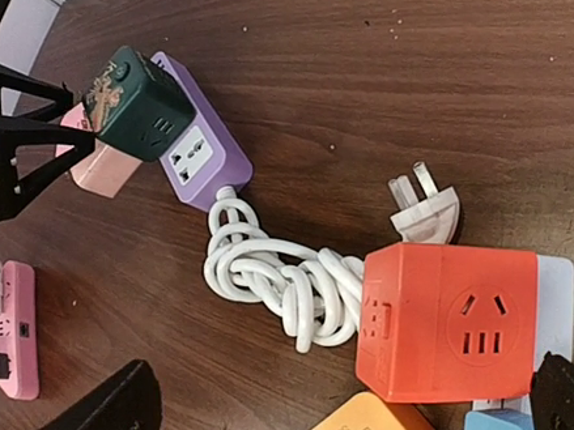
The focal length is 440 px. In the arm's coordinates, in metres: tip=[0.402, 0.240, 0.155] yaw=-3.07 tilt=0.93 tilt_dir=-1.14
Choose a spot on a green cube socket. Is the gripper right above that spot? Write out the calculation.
Green cube socket: at (140, 111)
Going straight down, the gripper lands at: (418, 376)
Offset right in the image ≈ -0.177 m
Offset up in the image ≈ 0.154 m
Image right, in the arm's axes = (cos(yaw), sin(yaw)) = (cos(-3.07), sin(-3.07)) = (-0.997, -0.072)
Image up, in the arm's axes = (-sin(yaw), cos(yaw)) = (0.072, -0.997)
Move = offset right × image right + offset up × image up = -0.177 × (-0.997, -0.072) + 0.154 × (0.072, -0.997) = (0.188, -0.141) m
Goal = tip + move = (0.402, 0.240) + (0.188, -0.141) = (0.590, 0.099) m
Length of the move = √(0.188² + (-0.141)²) = 0.235 m
Lined up (within 0.02 m)? 0.235 ≥ 0.02, so no
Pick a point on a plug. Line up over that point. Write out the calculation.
Plug: at (428, 220)
Going straight down, the gripper lands at: (418, 376)
Offset right in the image ≈ -0.006 m (measured in the arm's xy plane; from this camera angle, the point appears right of the landing spot)
Offset up in the image ≈ 0.070 m
Image right, in the arm's axes = (cos(yaw), sin(yaw)) = (cos(-3.07), sin(-3.07)) = (-0.997, -0.072)
Image up, in the arm's axes = (-sin(yaw), cos(yaw)) = (0.072, -0.997)
Move = offset right × image right + offset up × image up = -0.006 × (-0.997, -0.072) + 0.070 × (0.072, -0.997) = (0.011, -0.069) m
Goal = tip + move = (0.402, 0.240) + (0.011, -0.069) = (0.413, 0.171) m
Length of the move = √(0.011² + (-0.069)²) = 0.070 m
Lined up to begin with (within 0.02 m)? 0.070 ≥ 0.02, so no
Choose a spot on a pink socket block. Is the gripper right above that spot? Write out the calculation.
Pink socket block: at (9, 333)
Going straight down, the gripper lands at: (418, 376)
Offset right in the image ≈ -0.436 m
Offset up in the image ≈ -0.008 m (measured in the arm's xy plane; from this camera angle, the point appears above the landing spot)
Image right, in the arm's axes = (cos(yaw), sin(yaw)) = (cos(-3.07), sin(-3.07)) = (-0.997, -0.072)
Image up, in the arm's axes = (-sin(yaw), cos(yaw)) = (0.072, -0.997)
Move = offset right × image right + offset up × image up = -0.436 × (-0.997, -0.072) + (-0.008) × (0.072, -0.997) = (0.434, 0.039) m
Goal = tip + move = (0.402, 0.240) + (0.434, 0.039) = (0.836, 0.279) m
Length of the move = √(0.434² + 0.039²) = 0.436 m
Lined up (within 0.02 m)? 0.436 ≥ 0.02, so no
